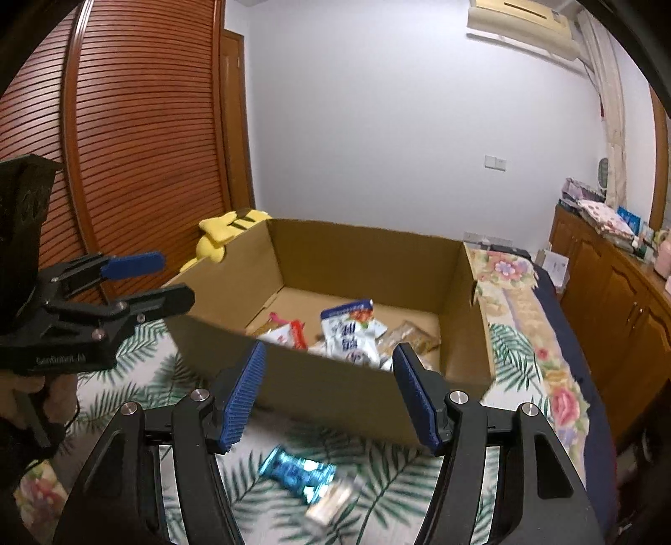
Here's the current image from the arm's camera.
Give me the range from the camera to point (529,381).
24.2 cm.
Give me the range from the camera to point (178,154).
79.4 cm.
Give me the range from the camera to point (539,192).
138.3 cm.
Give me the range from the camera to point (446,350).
27.5 cm.
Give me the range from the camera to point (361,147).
173.0 cm.
